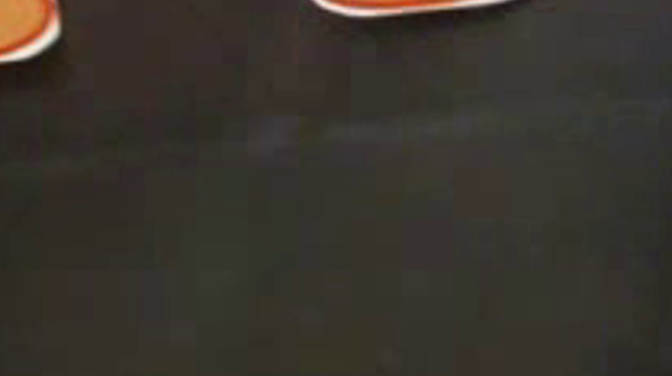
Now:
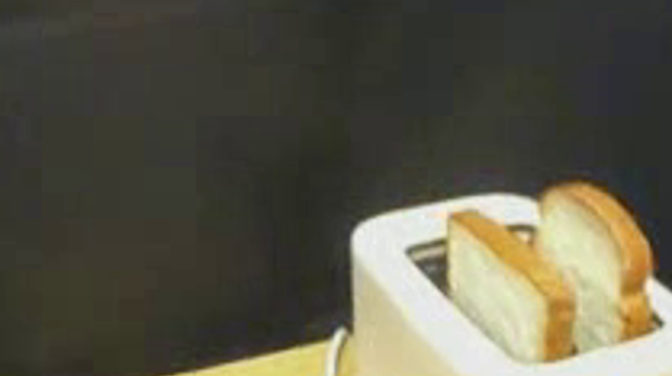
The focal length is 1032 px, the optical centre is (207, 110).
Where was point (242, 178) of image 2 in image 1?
[615, 287]
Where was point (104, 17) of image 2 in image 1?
[506, 114]
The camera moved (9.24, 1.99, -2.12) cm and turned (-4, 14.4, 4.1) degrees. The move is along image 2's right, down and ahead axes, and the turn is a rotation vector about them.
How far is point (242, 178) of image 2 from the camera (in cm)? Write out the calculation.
Match in image 1: (615, 287)
Lens distortion: too large to triangulate
Depth ~ 74.7 cm
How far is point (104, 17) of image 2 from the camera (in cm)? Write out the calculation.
Match in image 1: (506, 114)
Lens distortion: too large to triangulate
Depth ~ 68.5 cm
